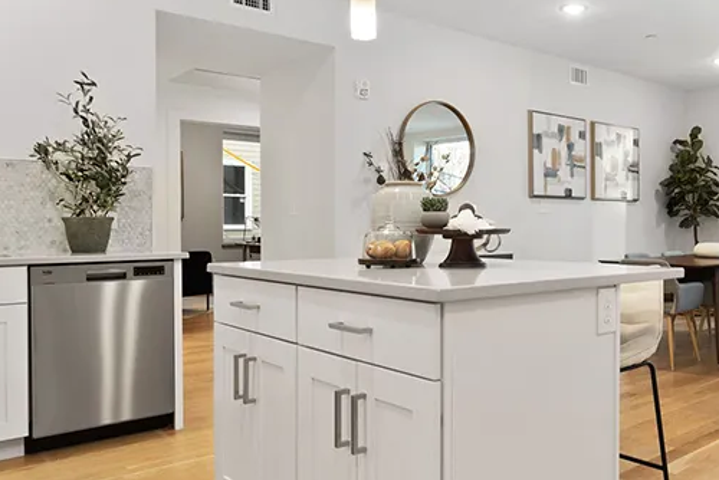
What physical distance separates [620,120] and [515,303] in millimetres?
5829

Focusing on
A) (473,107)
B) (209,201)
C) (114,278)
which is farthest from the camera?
(209,201)

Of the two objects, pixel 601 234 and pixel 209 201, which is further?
pixel 209 201

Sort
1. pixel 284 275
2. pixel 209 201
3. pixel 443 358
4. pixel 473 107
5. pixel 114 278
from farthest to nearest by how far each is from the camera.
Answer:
pixel 209 201 > pixel 473 107 > pixel 114 278 > pixel 284 275 > pixel 443 358

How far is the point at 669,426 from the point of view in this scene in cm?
325

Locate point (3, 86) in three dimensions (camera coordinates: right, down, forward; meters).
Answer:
(-1.71, -0.76, 3.76)

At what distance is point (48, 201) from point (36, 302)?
0.67 meters

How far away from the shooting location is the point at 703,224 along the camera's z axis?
7.24 m

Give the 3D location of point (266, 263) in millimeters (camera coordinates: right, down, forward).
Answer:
(-295, 78, 2426)

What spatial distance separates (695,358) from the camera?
189 inches

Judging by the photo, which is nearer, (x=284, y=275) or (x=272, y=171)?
(x=284, y=275)

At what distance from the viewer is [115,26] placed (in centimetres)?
406

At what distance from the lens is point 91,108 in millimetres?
3977

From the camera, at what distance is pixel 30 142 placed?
3.83 metres

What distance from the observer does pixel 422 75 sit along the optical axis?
5.31m

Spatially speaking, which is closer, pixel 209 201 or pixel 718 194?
pixel 718 194

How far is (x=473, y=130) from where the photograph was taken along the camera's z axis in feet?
18.4

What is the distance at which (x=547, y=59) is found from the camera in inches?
241

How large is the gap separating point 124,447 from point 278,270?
74.2 inches

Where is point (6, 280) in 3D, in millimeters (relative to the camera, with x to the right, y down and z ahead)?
(-1495, 174, 3343)

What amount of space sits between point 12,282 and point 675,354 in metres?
4.33

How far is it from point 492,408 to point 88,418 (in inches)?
102

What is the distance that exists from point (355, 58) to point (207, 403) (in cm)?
250
